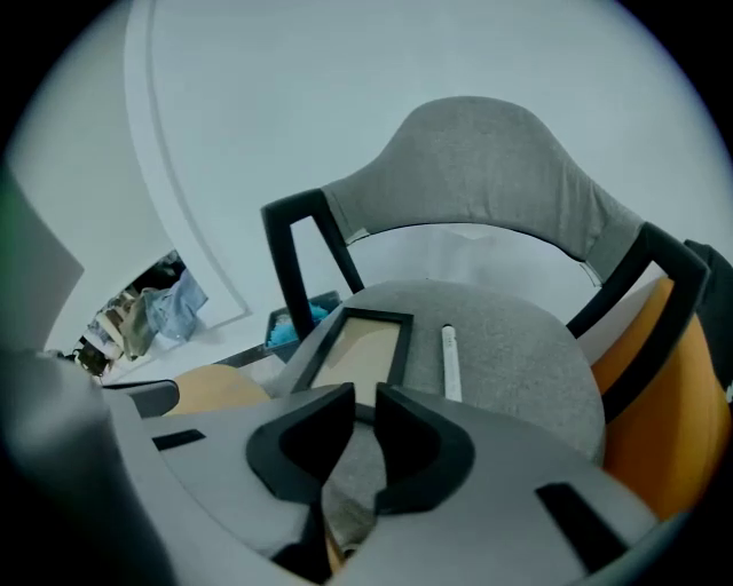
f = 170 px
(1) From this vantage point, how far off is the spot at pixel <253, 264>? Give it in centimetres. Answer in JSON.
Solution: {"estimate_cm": 55.5}
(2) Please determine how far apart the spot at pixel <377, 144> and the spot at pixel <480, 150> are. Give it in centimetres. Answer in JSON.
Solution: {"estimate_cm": 39.9}
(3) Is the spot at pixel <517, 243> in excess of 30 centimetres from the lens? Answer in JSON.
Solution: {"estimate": true}
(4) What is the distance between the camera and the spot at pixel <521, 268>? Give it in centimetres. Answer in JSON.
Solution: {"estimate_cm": 50.1}
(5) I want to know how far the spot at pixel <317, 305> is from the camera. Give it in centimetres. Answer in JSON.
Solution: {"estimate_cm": 60.4}
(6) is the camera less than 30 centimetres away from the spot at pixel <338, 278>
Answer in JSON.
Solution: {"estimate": false}
